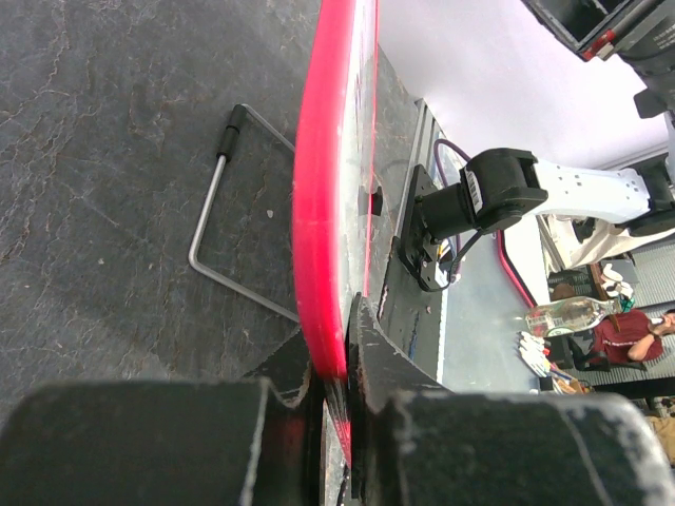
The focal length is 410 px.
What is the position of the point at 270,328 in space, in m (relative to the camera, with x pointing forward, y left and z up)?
(0.285, 0.051, -0.051)

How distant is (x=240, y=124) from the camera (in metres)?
0.320

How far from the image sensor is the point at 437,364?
467 millimetres

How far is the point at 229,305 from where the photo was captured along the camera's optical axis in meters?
0.263

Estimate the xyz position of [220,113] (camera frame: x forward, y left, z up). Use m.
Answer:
(0.310, 0.093, 0.106)

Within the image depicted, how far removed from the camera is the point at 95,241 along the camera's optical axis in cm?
20.7

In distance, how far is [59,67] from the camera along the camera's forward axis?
21.9cm

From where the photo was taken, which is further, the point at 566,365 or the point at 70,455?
the point at 566,365

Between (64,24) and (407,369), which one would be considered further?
(64,24)

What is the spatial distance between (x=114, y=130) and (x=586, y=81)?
734mm

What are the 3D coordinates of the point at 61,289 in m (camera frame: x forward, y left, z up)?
(0.188, 0.130, -0.016)

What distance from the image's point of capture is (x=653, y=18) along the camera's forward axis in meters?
0.253

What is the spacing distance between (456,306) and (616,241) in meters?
1.160

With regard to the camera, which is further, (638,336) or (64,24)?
(638,336)

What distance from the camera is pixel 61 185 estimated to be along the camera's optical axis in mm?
202

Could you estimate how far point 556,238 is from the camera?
142.0 cm

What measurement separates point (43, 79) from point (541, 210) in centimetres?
47.5

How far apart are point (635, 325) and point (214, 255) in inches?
139.84

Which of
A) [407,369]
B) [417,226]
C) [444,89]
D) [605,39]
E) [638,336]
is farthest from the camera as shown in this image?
[638,336]

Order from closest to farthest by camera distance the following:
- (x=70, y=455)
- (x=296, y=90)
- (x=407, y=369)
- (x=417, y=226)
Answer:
(x=70, y=455) < (x=407, y=369) < (x=296, y=90) < (x=417, y=226)

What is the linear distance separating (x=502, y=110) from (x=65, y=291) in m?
0.746

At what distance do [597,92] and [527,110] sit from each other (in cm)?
11.0

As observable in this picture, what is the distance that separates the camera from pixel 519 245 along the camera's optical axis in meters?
0.957
